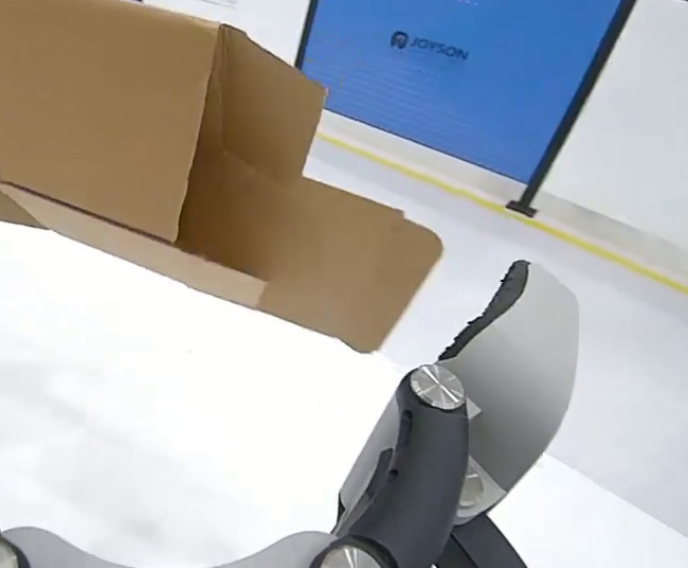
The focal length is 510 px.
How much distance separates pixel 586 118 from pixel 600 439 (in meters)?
1.56

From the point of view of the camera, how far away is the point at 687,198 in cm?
257.7

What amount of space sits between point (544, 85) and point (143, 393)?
2664 mm

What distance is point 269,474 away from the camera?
0.36 metres

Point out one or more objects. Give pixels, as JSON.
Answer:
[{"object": "carton", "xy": [105, 135]}]

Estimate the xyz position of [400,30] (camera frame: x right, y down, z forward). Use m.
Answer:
(0.279, -1.320, 2.774)

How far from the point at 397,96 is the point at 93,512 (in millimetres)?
2911

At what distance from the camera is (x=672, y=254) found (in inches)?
108.50

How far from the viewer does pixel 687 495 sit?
5.152 ft

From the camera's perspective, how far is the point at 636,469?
158.0cm

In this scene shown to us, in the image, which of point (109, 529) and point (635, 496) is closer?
point (109, 529)

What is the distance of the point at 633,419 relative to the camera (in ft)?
5.75

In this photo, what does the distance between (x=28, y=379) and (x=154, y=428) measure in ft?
0.34

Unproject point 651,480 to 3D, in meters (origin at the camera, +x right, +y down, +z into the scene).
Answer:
(0.763, 0.507, 1.566)

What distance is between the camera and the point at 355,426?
42.1 centimetres

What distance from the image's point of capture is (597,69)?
2.51m

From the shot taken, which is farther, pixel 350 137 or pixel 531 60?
pixel 350 137

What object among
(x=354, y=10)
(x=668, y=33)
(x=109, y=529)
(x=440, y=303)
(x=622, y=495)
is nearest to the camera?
(x=109, y=529)
